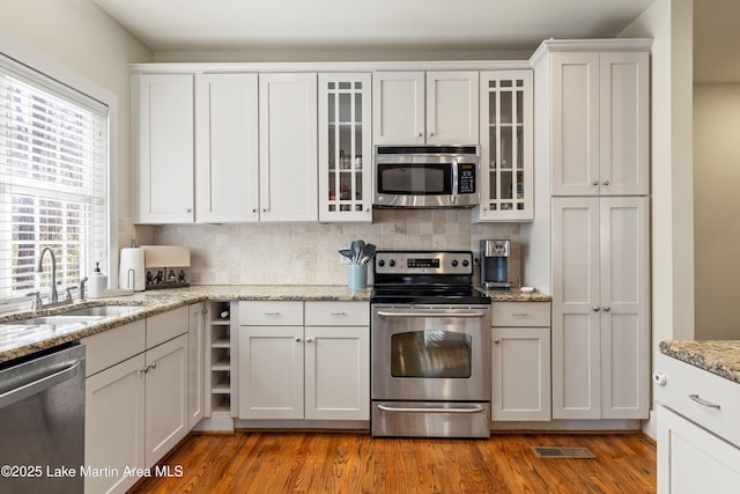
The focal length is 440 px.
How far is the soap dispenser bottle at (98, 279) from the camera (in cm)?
246.9
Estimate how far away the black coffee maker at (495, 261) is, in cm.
306.1
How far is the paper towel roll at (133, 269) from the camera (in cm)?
280.1
